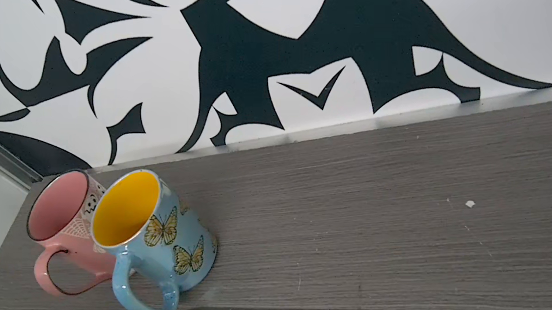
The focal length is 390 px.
Input: In a left-right mirrored copy of this photo, which side shows the pale blue butterfly-printed ceramic mug at (155, 236), left or right?
Output: Right
Input: Trading the positions of the pink mug at (47, 222) and the pale blue butterfly-printed ceramic mug at (155, 236), which of them, the pink mug at (47, 222) or the pale blue butterfly-printed ceramic mug at (155, 236), moves to the left?
Output: The pale blue butterfly-printed ceramic mug
Input: A vertical line starts at the photo's centre and slides sideways. To reach a side edge without ever crossing the pink mug at (47, 222), which way should it slide, right or left?
Output: Right
